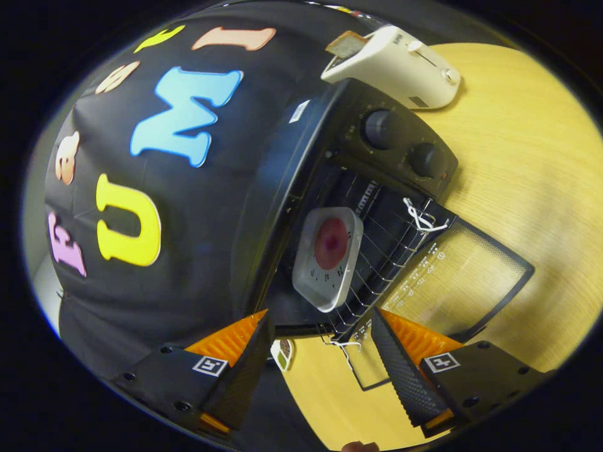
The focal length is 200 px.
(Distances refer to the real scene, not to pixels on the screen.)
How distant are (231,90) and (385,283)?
64.3 centimetres

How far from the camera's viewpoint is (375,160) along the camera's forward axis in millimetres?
137

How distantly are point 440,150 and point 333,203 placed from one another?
0.217 m

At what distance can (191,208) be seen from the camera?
1.648 ft

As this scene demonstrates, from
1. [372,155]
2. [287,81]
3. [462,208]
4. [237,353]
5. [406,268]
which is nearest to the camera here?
[237,353]

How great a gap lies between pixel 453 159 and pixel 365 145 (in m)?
0.117

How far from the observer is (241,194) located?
542 mm

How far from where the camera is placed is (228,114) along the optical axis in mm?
453

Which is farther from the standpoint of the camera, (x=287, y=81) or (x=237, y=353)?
(x=287, y=81)

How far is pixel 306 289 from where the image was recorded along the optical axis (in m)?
0.305

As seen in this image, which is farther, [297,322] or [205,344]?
[297,322]

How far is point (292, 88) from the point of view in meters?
0.477

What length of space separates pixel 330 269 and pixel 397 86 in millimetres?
319

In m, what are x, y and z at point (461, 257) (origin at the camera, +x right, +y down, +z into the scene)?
(0.177, 0.040, 0.170)

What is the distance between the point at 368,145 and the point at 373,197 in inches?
6.64

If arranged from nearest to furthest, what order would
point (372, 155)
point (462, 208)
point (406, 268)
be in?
point (372, 155) < point (462, 208) < point (406, 268)

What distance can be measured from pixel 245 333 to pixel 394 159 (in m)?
0.177

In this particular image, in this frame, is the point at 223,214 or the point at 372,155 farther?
the point at 223,214

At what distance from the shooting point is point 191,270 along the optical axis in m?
0.543

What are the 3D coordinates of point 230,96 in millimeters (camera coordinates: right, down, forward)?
(-217, -420, 431)

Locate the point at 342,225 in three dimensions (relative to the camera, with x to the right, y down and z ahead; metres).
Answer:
(0.058, -0.001, 0.282)

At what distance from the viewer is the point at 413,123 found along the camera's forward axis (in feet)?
0.420

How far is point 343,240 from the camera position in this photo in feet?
0.881
